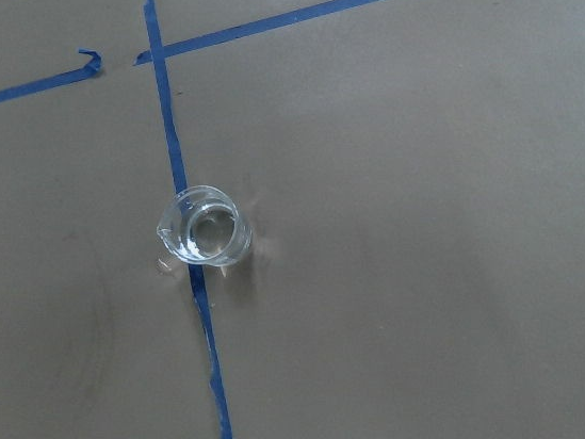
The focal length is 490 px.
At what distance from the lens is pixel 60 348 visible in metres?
0.37

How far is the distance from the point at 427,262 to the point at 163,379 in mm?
206

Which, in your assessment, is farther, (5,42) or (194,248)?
(5,42)

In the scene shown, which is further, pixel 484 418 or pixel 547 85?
pixel 547 85

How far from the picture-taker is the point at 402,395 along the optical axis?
33.8 centimetres

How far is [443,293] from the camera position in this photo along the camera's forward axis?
0.34 meters

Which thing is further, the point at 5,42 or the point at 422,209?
the point at 5,42

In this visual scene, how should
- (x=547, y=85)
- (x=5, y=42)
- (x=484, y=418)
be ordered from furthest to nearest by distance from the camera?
1. (x=5, y=42)
2. (x=547, y=85)
3. (x=484, y=418)

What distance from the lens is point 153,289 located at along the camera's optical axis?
1.197 feet

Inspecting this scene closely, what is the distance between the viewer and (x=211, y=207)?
1.208 ft

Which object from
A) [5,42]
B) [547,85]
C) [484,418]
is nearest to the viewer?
[484,418]

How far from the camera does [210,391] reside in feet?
1.15

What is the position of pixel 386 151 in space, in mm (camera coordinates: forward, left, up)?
(362, -69, 50)

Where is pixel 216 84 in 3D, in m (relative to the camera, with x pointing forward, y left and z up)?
(0.382, 0.059, 0.105)

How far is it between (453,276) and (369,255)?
59 millimetres

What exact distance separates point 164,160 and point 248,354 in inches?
6.25

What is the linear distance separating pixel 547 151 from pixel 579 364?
146 millimetres

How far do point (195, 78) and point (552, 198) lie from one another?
0.911 feet

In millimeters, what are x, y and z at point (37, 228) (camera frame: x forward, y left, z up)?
(380, 198, -7)

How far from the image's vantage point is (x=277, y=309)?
1.162ft

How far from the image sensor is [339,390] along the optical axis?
0.34 m

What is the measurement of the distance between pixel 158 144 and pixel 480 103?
24.3 cm

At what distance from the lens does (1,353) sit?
1.212 ft
